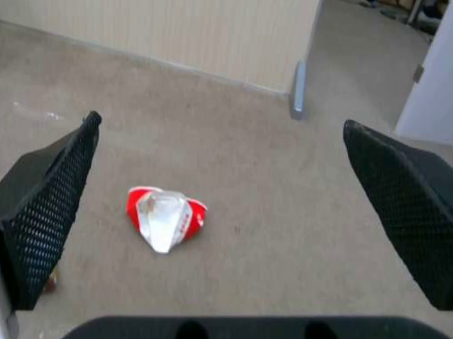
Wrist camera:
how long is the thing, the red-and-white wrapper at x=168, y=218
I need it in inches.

~5.5in

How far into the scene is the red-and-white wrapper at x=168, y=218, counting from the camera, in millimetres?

~547mm

